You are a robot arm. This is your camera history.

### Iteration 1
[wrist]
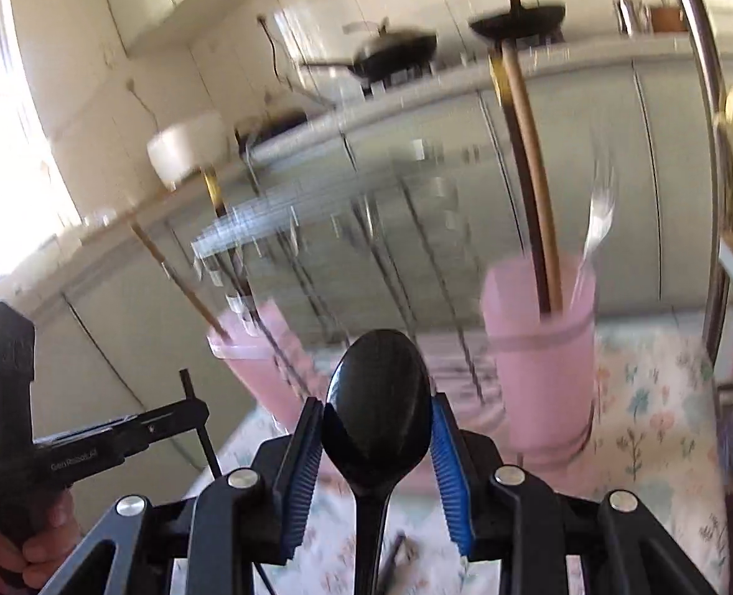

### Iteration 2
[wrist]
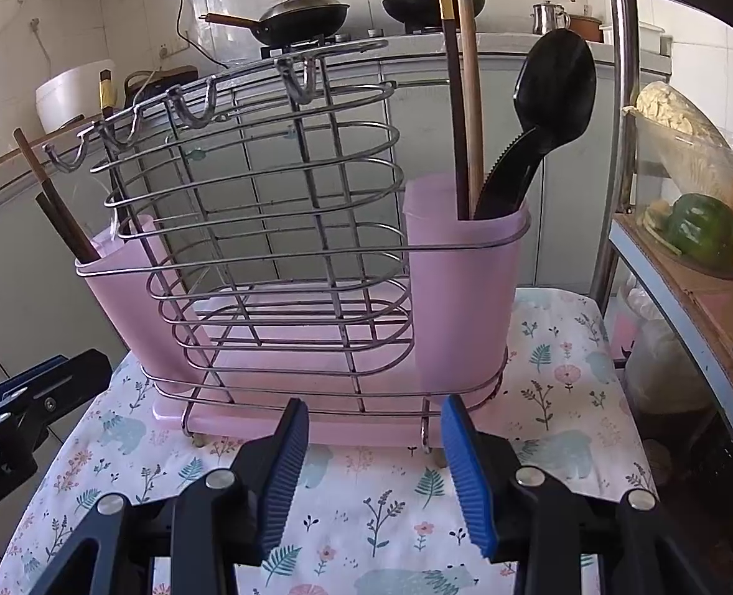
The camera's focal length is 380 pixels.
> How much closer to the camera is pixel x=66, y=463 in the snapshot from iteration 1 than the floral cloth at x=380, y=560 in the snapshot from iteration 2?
5.9 cm
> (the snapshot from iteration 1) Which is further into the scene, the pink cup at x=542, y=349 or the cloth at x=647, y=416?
The cloth
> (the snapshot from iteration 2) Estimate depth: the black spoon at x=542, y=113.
12.9 cm
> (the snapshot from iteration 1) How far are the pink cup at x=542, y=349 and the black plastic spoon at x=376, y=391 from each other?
9.3 cm
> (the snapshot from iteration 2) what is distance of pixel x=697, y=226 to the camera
30.4 cm
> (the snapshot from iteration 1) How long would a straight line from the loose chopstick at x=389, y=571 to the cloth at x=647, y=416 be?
23.7 cm
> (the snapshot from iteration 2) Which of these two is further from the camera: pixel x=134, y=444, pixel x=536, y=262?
Pixel x=536, y=262
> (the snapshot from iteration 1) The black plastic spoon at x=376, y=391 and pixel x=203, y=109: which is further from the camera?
Pixel x=203, y=109
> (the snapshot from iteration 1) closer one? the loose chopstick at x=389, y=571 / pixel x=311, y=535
The loose chopstick at x=389, y=571
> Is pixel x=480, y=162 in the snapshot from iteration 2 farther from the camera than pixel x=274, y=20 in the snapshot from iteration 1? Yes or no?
No
